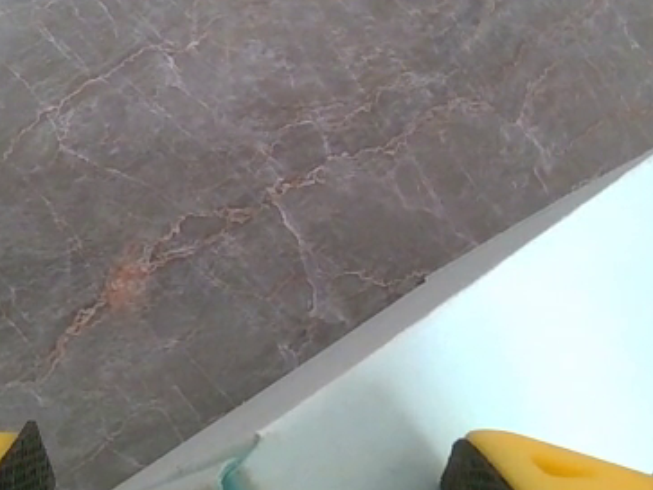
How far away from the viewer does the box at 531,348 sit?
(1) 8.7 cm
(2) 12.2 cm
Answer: 2
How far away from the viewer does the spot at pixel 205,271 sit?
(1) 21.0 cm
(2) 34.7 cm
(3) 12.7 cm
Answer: 1
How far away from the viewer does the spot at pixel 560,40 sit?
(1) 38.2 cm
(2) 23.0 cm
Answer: 1
